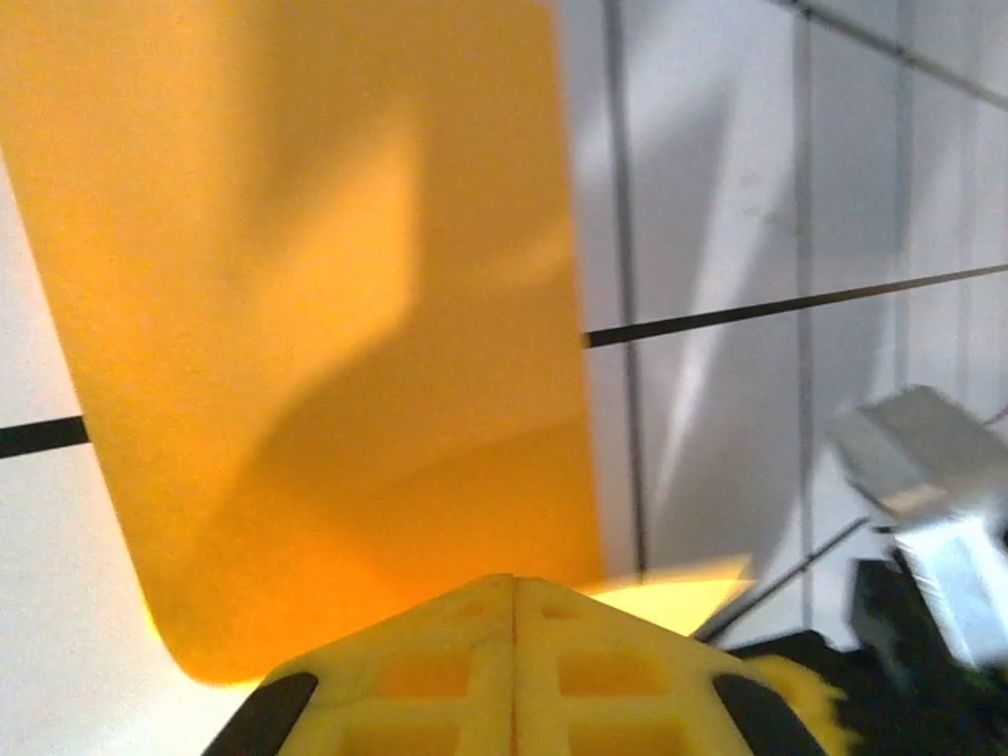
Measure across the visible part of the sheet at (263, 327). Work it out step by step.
Real span ~ 10.0 cm
Edges: (62, 346), (576, 300)
Span in pixels = sqrt((576 - 62)**2 + (346 - 300)**2) = 516 px
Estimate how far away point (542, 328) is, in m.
0.14
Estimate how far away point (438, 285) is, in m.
0.12
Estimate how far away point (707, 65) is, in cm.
17.6
